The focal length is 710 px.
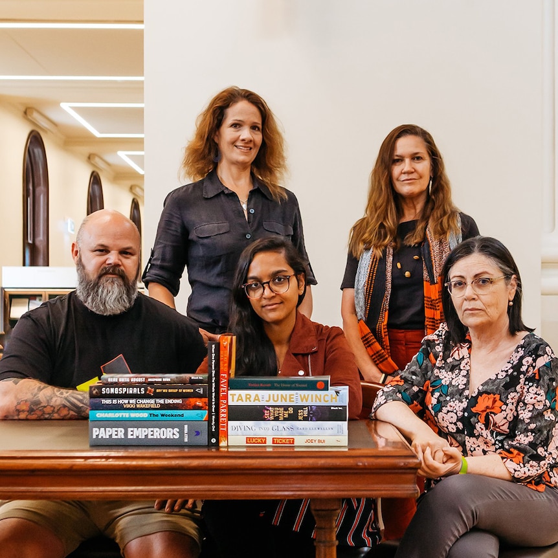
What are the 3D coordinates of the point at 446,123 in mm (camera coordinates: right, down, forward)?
(844, -785, 3588)

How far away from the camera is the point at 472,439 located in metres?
1.83

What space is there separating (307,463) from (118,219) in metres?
1.15

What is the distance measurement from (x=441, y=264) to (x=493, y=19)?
1708mm

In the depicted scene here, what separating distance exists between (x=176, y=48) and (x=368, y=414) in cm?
224

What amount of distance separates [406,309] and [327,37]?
1691mm

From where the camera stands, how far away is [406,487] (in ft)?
4.50

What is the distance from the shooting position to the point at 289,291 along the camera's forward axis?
80.0 inches

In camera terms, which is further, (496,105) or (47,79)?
(47,79)

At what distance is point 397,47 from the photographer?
3.58 meters

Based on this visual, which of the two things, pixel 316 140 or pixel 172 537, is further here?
pixel 316 140

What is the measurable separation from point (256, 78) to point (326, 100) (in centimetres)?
37

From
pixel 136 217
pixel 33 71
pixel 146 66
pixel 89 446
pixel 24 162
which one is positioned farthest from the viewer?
pixel 136 217

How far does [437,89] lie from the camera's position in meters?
3.58

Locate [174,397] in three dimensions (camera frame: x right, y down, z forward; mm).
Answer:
(-217, 245, 1477)

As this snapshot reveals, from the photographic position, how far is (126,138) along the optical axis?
33.6 ft

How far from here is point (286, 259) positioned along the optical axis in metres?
2.08

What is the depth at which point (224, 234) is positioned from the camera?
8.54 ft

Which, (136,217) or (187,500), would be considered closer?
(187,500)

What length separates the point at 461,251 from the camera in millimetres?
1980

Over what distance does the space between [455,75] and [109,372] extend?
7.96 ft

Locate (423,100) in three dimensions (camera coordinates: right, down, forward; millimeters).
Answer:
(727, -900, 3590)

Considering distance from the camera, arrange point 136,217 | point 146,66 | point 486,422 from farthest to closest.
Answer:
point 136,217 → point 146,66 → point 486,422
